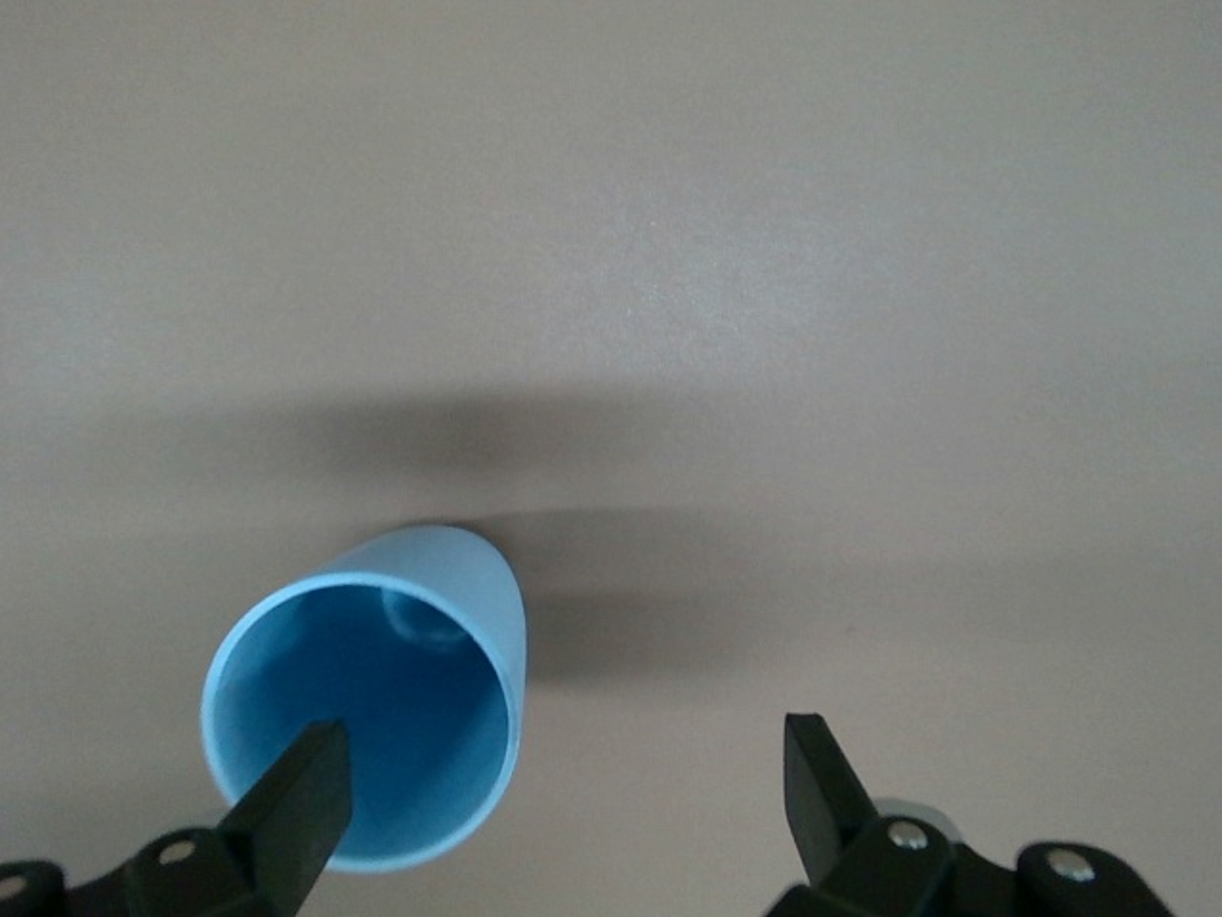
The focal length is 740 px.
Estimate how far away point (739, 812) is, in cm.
29.5
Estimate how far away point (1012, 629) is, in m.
0.284
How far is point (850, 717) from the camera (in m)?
0.290
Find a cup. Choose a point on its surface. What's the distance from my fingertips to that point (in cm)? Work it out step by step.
Where the fingertips would meet: at (567, 730), depth ≈ 16.4 cm
Cup: at (396, 640), depth ≈ 27.9 cm
Ahead = object depth - fingertip depth = 27.9 - 16.4 = 11.5 cm
Right of the fingertips ≈ -7.2 cm
Down from the fingertips ≈ 0.8 cm
Straight-line distance = √(ahead² + right² + down²) = √(11.5² + (-7.2)² + 0.8²) = 13.6 cm
